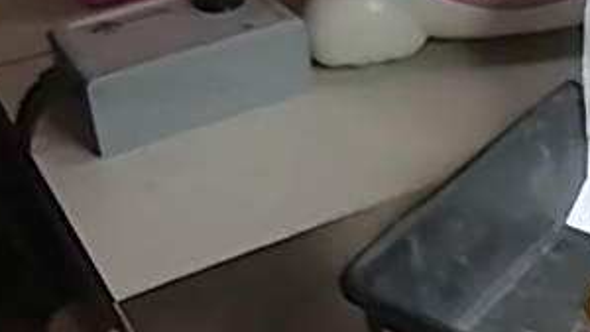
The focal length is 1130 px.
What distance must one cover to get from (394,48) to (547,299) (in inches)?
9.12

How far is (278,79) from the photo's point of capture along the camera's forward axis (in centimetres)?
64.3

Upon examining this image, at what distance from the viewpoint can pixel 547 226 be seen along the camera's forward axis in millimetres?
519

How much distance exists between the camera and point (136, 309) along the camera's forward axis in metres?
0.517

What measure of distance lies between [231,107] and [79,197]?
98 mm

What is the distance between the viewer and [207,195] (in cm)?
64.3

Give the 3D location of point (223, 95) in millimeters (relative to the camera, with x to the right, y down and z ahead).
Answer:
(-40, -40, 631)

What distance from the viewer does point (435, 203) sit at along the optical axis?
1.469 ft

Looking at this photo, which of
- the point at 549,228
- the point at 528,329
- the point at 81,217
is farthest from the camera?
the point at 81,217

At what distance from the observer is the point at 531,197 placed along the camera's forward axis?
19.67 inches

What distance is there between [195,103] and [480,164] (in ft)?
0.679

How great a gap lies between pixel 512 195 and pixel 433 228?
0.055m

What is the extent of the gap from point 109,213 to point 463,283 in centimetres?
23.1

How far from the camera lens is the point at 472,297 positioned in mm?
476

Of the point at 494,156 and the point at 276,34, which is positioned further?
the point at 276,34

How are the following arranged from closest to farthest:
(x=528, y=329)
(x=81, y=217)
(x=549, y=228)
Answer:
(x=528, y=329) < (x=549, y=228) < (x=81, y=217)

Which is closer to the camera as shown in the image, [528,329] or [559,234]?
[528,329]

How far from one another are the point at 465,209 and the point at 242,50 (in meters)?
0.208

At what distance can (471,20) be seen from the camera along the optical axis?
2.217ft

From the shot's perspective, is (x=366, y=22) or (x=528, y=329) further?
(x=366, y=22)

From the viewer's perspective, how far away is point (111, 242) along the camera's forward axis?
0.624 meters

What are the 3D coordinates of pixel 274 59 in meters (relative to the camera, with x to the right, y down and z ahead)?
(-0.012, -0.060, 0.638)

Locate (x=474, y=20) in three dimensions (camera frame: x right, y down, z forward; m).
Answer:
(0.108, -0.087, 0.676)
